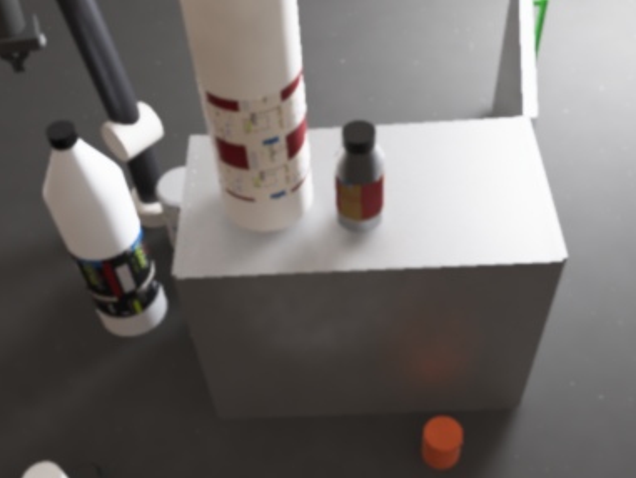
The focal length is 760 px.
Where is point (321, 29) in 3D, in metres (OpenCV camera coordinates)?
(0.006, -0.381, 1.433)

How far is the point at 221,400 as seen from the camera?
0.870 meters

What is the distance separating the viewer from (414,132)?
81.8 cm

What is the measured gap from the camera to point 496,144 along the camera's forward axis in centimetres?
79.9

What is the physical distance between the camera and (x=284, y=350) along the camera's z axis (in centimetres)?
79.4

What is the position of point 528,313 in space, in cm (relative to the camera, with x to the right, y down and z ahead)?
(20.8, 7.4, 75.1)

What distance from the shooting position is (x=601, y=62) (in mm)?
1321

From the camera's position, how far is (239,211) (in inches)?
28.53

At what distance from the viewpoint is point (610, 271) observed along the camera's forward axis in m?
1.023

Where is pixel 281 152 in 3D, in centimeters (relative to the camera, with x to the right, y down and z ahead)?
(-3.2, -7.4, 67.0)

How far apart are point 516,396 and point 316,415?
23.5 centimetres

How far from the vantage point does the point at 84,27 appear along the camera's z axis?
91.5 cm

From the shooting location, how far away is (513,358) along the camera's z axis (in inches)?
31.96
